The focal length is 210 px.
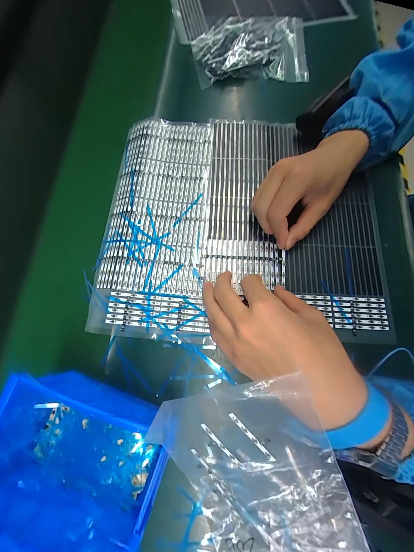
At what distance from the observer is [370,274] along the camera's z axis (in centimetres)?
26.0

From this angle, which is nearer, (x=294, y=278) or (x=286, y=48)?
(x=294, y=278)

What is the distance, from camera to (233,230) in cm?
27.2

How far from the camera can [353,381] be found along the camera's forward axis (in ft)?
0.487

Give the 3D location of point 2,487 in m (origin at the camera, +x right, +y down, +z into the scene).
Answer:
(-0.177, 0.183, 0.181)

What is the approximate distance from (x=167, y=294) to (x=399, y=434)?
0.229 meters

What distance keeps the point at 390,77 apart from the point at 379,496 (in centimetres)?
43.9

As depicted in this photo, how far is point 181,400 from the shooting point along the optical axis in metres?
0.227

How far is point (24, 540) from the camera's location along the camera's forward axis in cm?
15.0

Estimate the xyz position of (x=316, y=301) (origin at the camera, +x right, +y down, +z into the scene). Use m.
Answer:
(0.131, 0.030, 0.250)

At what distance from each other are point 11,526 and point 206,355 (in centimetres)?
19.3

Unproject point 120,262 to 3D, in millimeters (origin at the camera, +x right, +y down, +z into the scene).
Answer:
(-107, -17, 259)

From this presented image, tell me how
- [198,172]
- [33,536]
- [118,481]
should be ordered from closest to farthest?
1. [33,536]
2. [118,481]
3. [198,172]

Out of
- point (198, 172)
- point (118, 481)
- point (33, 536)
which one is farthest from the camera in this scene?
point (198, 172)

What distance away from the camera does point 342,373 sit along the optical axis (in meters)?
0.150

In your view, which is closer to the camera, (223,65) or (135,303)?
(135,303)

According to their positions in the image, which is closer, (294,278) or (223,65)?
(294,278)

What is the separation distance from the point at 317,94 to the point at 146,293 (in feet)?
1.439

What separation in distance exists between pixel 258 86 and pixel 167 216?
276mm

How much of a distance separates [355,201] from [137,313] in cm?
32.1

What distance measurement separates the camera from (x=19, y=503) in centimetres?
17.2

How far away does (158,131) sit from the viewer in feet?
1.004

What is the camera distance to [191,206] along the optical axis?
281 mm
